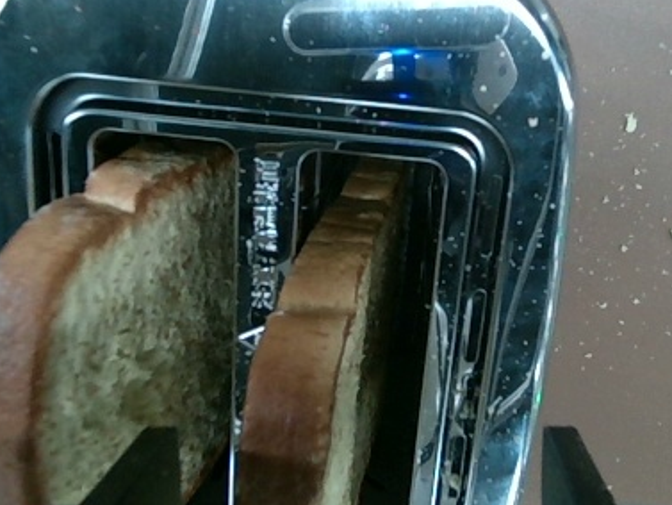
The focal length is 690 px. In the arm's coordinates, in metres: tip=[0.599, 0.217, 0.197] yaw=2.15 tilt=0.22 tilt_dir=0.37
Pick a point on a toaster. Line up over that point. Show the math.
Toaster: pixel (305, 36)
Spot straight below the gripper: (364, 429)
Offset right in the image ~ -0.012 m
Offset up in the image ~ 0.094 m
Image right, in the arm's axes = (cos(yaw), sin(yaw)) = (cos(2.15), sin(2.15)) = (-0.547, 0.837)
Image up, in the arm's axes = (-sin(yaw), cos(yaw)) = (-0.837, -0.547)
Move = offset right * image right + offset up * image up = -0.012 * (-0.547, 0.837) + 0.094 * (-0.837, -0.547) = (-0.072, -0.061) m
Target = tip + move = (0.599, 0.217) + (-0.072, -0.061) = (0.527, 0.156) m
Length of the move = sqrt((-0.072)**2 + (-0.061)**2) = 0.094 m
Lined up before moving (within 0.02 m)? 0.094 >= 0.02, so no
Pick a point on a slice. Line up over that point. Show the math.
Slice: pixel (100, 343)
Spot straight below the gripper: (364, 429)
Offset right in the image ~ -0.056 m
Offset up in the image ~ 0.031 m
Image right, in the arm's axes = (cos(yaw), sin(yaw)) = (cos(2.15), sin(2.15)) = (-0.547, 0.837)
Image up, in the arm's axes = (-sin(yaw), cos(yaw)) = (-0.837, -0.547)
Move = offset right * image right + offset up * image up = -0.056 * (-0.547, 0.837) + 0.031 * (-0.837, -0.547) = (0.005, -0.064) m
Target = tip + move = (0.599, 0.217) + (0.005, -0.064) = (0.604, 0.153) m
Length of the move = sqrt(0.005**2 + (-0.064)**2) = 0.064 m
Lined up before moving (within 0.02 m)? 0.064 >= 0.02, so no
